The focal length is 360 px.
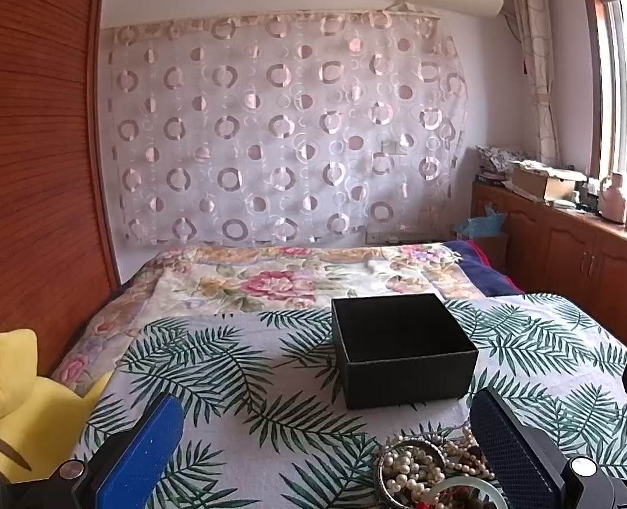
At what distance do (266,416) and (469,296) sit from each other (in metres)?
1.016

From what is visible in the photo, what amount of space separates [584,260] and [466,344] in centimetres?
143.5

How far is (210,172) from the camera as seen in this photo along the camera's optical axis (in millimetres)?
2096

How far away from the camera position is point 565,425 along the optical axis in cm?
25.5

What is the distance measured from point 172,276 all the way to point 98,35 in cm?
101.3

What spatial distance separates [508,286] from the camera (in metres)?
1.190

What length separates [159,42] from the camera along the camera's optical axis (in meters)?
1.787

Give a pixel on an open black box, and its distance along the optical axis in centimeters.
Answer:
[404, 348], 39.8 centimeters

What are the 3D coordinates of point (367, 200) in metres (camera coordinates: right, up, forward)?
(0.342, 0.345, 2.245)

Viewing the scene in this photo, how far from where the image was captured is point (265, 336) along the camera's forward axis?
1.439 ft

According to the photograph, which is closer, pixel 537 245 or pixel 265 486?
pixel 265 486

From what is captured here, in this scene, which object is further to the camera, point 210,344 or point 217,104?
point 217,104

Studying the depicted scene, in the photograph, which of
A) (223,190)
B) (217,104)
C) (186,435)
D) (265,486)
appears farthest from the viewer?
(223,190)

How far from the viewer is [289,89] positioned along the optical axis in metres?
1.984

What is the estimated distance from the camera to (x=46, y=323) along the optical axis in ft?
2.621

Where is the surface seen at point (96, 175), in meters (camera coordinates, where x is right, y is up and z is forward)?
(-0.803, 0.312, 1.135)

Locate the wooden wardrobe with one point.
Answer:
(7,129)

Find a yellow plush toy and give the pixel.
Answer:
(7, 431)

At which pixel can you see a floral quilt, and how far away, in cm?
(293, 275), 135.6 cm

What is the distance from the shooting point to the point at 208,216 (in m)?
2.177

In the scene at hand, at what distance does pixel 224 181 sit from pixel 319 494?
2076 mm
